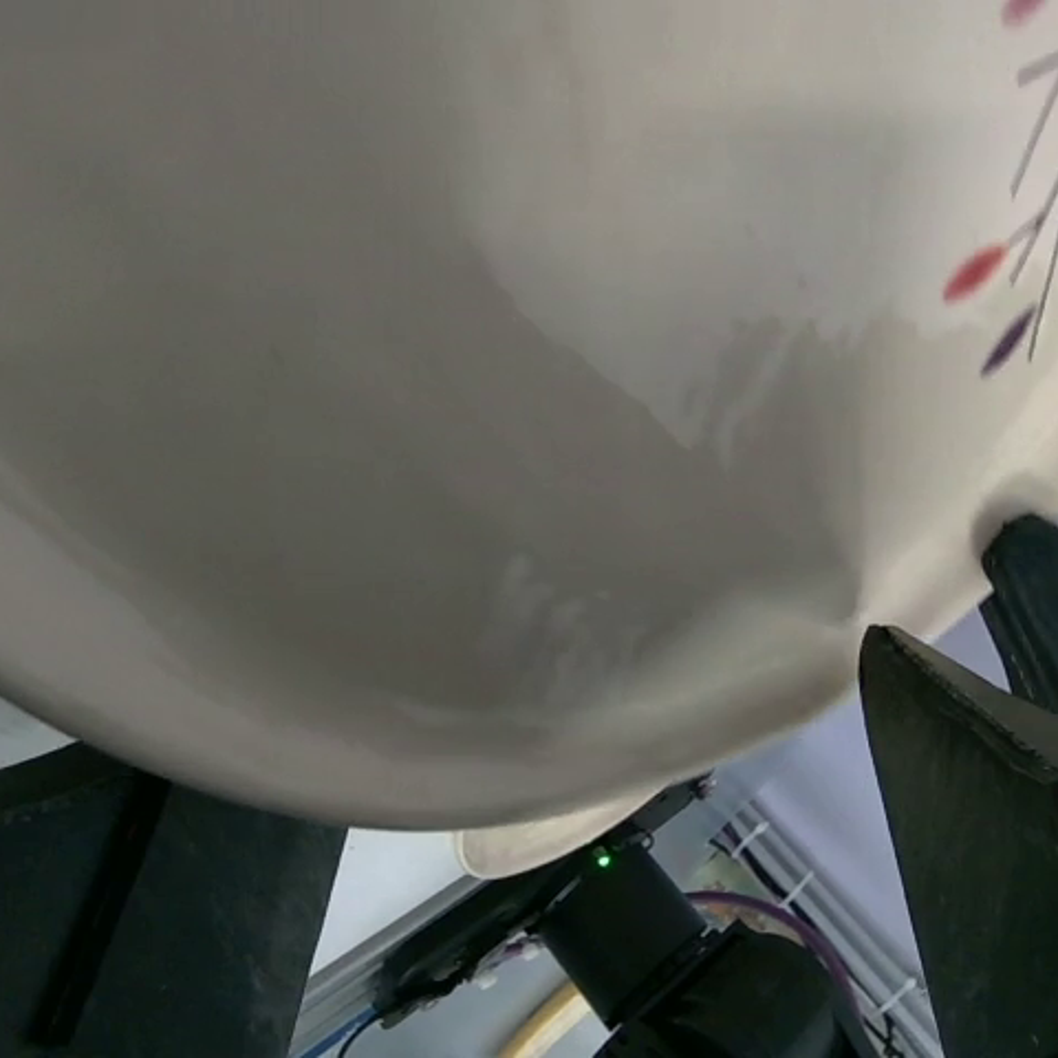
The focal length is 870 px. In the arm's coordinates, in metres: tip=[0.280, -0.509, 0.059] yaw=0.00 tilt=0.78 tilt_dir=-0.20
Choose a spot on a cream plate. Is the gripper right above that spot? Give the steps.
Cream plate: pixel (472, 395)
Spot straight below the gripper: (619, 637)
Gap right in the image: about -0.011 m
Gap up in the image: about 0.065 m
Image right, in the arm's axes = (cos(yaw), sin(yaw)) = (cos(0.00), sin(0.00)) = (1.000, 0.000)
Image up, in the arm's axes = (-sin(yaw), cos(yaw)) = (0.000, 1.000)
Move = gap right * image right + gap up * image up = -0.011 * (1.000, 0.000) + 0.065 * (0.000, 1.000) = (-0.011, 0.065) m
Goal = tip + move = (0.280, -0.509) + (-0.011, 0.065) = (0.269, -0.444) m
Length of the move = sqrt((-0.011)^2 + 0.065^2) = 0.066 m
Lined up (within 0.02 m)? 0.066 >= 0.02, so no
